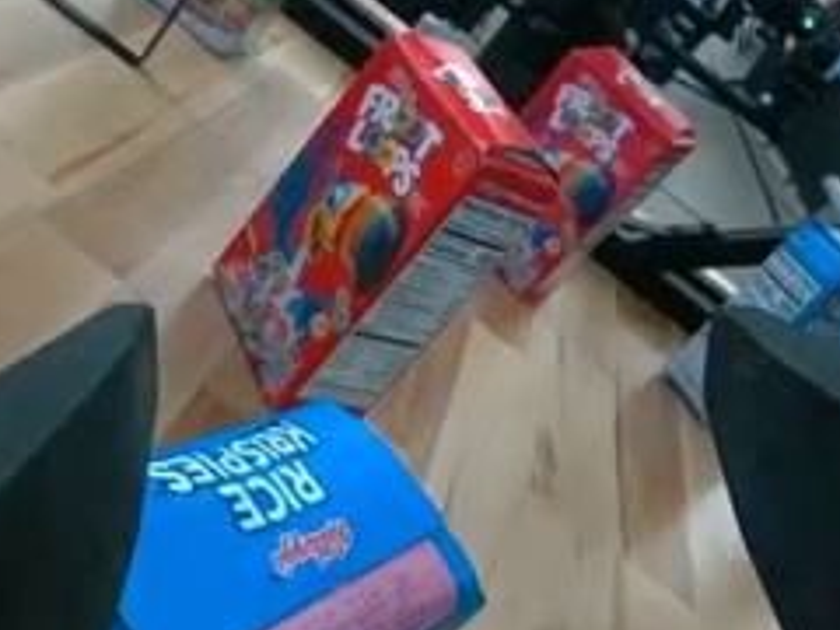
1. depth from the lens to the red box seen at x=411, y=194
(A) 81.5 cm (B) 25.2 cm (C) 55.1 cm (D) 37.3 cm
D
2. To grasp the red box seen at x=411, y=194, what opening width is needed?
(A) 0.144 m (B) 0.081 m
B
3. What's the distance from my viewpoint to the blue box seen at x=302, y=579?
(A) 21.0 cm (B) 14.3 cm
B
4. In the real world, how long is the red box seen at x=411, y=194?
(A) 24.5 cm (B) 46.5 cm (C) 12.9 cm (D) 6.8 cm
C
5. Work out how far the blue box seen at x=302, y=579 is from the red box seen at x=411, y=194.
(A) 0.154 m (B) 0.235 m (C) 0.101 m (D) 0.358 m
B
